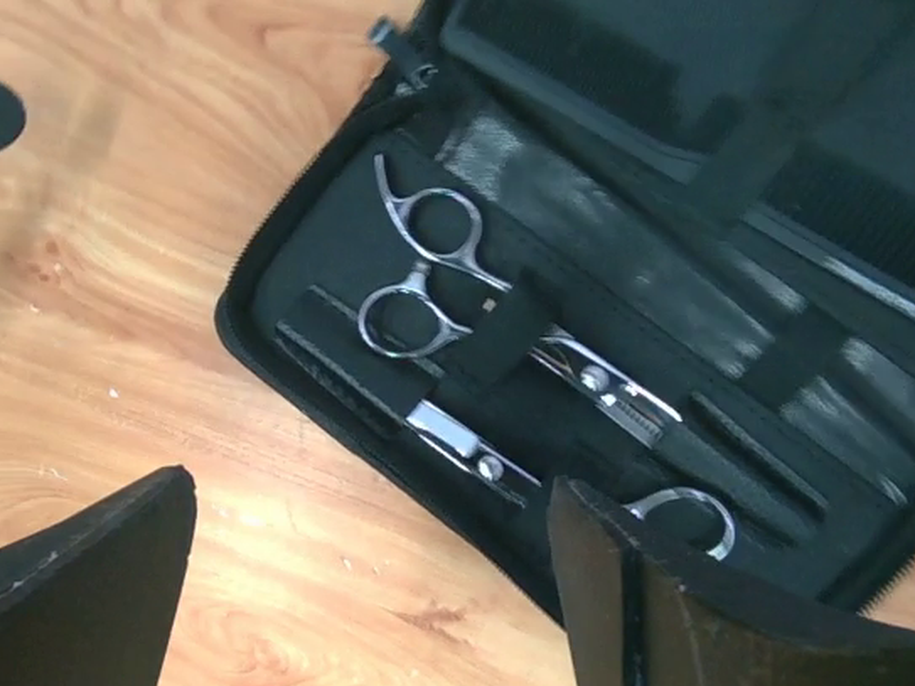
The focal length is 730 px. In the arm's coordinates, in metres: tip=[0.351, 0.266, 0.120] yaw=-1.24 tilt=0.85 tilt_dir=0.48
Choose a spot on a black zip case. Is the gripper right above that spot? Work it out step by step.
Black zip case: pixel (789, 186)
Spot straight below the gripper: (428, 444)
Error right in the picture: about 0.106 m
Error up in the picture: about 0.076 m
Picture right, in the arm's axes = (cos(yaw), sin(yaw)) = (cos(-1.24), sin(-1.24)) = (0.325, -0.946)
Picture up, in the arm's axes = (-sin(yaw), cos(yaw)) = (0.946, 0.325)
Move = error right * picture right + error up * picture up = 0.106 * (0.325, -0.946) + 0.076 * (0.946, 0.325) = (0.106, -0.076) m
New position = tip + move = (0.351, 0.266) + (0.106, -0.076) = (0.457, 0.190) m
Distance to move = sqrt(0.106^2 + (-0.076)^2) = 0.130 m
Lined up (within 0.02 m)? 0.130 >= 0.02, so no
